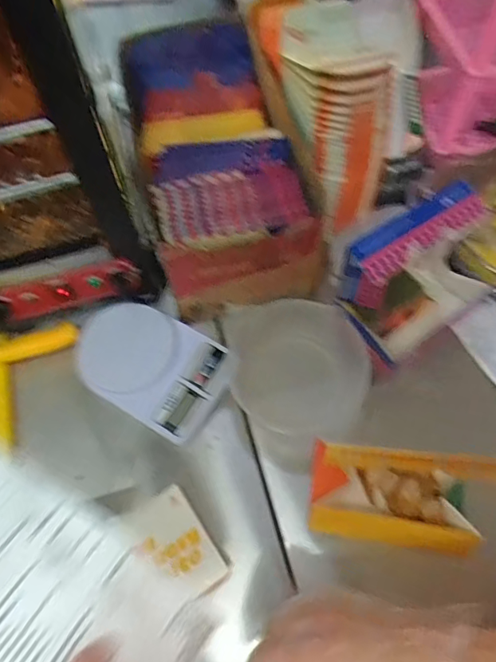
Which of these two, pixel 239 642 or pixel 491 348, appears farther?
pixel 239 642

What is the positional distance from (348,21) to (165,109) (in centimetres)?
27.1

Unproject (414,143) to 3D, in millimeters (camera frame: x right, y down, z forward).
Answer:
(245, -275, 734)

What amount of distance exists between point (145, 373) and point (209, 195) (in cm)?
23.5

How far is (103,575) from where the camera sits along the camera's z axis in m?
0.240

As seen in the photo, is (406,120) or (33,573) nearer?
(33,573)

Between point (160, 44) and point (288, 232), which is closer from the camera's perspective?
point (288, 232)

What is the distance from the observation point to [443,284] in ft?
2.282

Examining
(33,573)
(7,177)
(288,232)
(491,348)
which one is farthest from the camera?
(491,348)

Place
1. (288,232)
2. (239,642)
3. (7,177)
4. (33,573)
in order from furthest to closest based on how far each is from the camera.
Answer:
(239,642) > (7,177) > (288,232) > (33,573)

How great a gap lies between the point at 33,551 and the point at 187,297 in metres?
0.415

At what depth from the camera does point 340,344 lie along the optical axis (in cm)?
65.5

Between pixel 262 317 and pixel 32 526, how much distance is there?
46.2 centimetres

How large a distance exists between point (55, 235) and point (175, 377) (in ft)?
0.742

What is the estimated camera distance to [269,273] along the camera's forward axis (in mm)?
607

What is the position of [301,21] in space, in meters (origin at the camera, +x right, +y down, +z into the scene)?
(0.067, -0.393, 0.634)

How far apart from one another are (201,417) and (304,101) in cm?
40.1

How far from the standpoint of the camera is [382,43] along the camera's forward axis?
0.756 metres

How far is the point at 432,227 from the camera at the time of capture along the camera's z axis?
0.561 metres

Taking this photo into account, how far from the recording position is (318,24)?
2.046 ft

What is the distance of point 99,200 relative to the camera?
1.714 feet

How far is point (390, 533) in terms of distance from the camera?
0.534 meters

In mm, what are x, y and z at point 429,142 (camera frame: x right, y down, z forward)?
(275, -286, 756)
